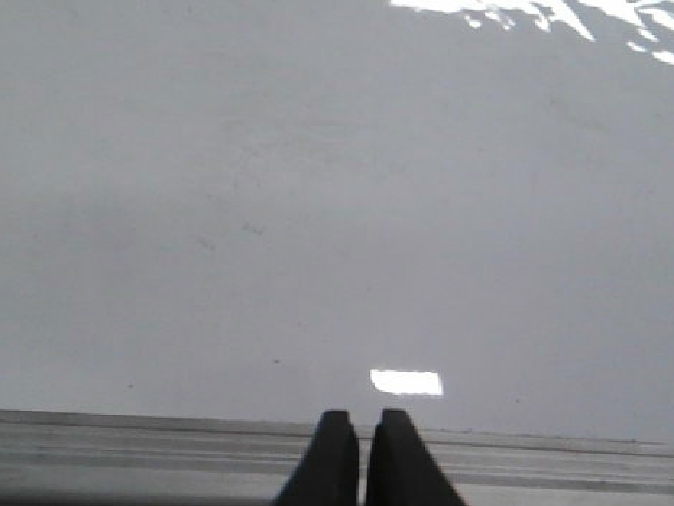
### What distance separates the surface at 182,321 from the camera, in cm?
18.7cm, roughly.

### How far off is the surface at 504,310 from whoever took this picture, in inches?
Depth: 7.3in.

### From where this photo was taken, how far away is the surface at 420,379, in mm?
184mm, roughly.

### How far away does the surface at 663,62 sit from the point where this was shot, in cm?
It's 19.1cm away.

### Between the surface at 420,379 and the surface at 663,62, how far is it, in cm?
Close to 10.8cm.

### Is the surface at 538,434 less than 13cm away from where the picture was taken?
no

